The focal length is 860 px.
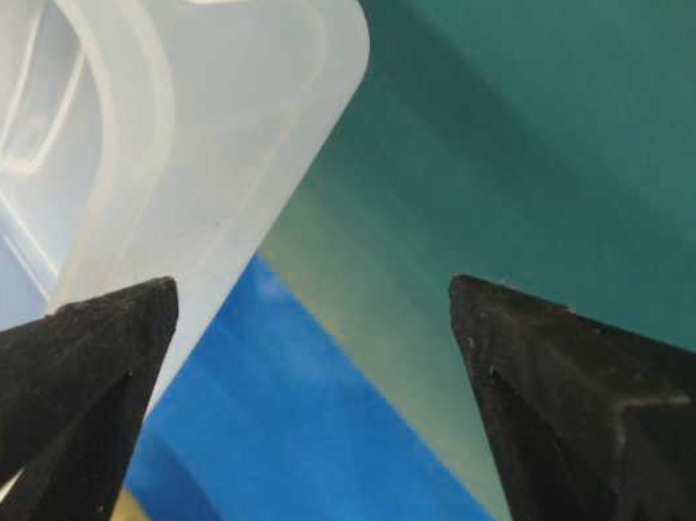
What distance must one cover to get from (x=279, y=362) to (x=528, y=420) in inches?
9.14

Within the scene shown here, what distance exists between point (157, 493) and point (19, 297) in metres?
0.095

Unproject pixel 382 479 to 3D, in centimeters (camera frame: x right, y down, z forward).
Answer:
(1.4, 8.6, 33.9)

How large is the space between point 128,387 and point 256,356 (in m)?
0.222

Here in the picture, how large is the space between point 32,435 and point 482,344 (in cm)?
7.1

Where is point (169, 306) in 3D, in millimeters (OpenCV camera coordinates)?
(-32, 8, 153)

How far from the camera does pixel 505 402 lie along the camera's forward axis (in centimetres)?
13.2

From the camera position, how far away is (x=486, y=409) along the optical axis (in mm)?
137

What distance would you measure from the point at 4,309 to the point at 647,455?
298 millimetres

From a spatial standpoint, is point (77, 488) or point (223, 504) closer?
point (77, 488)

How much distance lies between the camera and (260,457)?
335mm

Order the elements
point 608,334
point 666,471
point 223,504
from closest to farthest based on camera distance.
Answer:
point 666,471, point 608,334, point 223,504

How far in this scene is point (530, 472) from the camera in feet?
0.402

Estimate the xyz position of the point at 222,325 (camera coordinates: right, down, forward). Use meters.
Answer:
(-0.053, 0.027, 0.358)

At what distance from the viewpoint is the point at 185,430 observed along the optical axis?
335 mm

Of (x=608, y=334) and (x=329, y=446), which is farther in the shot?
(x=329, y=446)

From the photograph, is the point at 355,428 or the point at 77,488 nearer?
the point at 77,488

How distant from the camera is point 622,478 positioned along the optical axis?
8.8cm

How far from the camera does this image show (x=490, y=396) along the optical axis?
135 millimetres

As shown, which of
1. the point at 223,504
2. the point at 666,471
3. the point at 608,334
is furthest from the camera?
the point at 223,504

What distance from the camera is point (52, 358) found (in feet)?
0.340

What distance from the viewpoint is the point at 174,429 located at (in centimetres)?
33.5

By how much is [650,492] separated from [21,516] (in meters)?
0.081
